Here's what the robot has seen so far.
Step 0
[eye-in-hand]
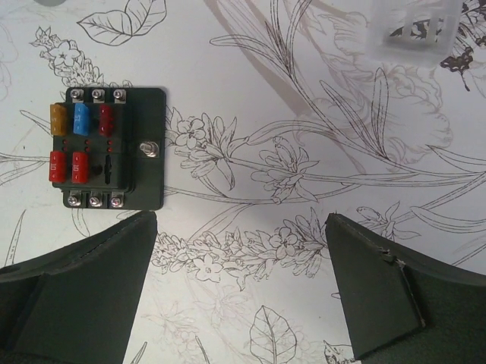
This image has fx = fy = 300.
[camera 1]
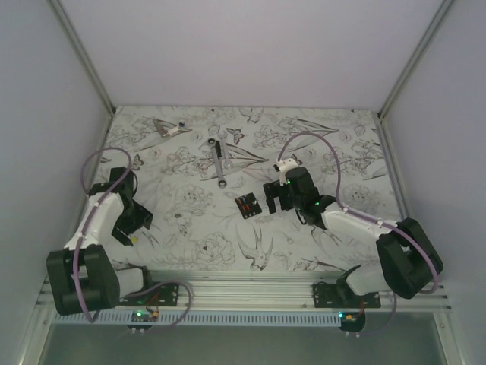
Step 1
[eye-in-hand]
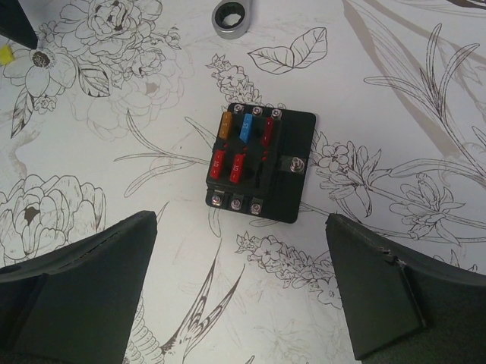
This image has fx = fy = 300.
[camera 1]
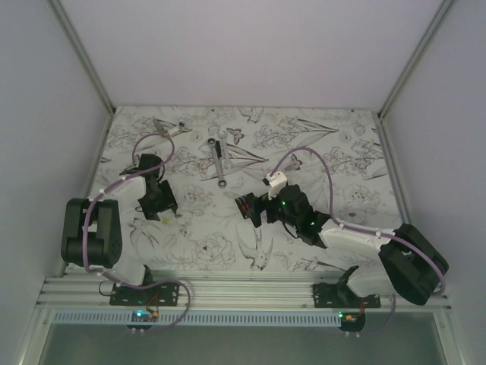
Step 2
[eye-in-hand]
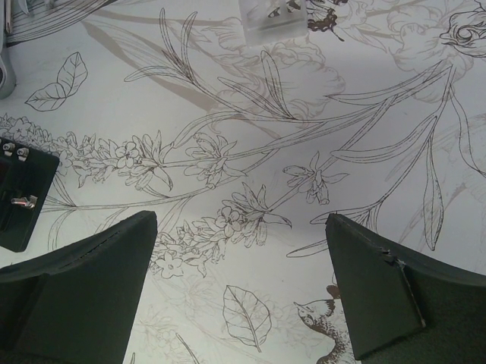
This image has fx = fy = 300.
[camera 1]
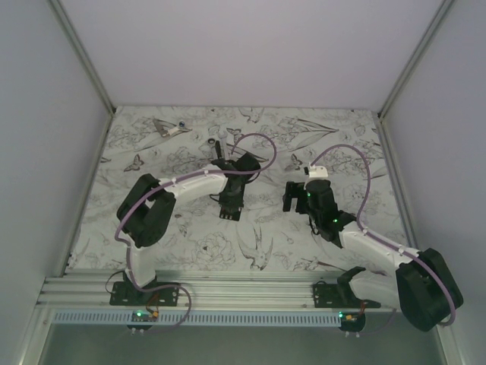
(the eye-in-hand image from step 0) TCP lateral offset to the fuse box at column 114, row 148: 8 cm left
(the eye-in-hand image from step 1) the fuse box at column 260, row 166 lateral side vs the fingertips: right
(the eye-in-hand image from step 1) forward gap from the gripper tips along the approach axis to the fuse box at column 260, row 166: 6 cm
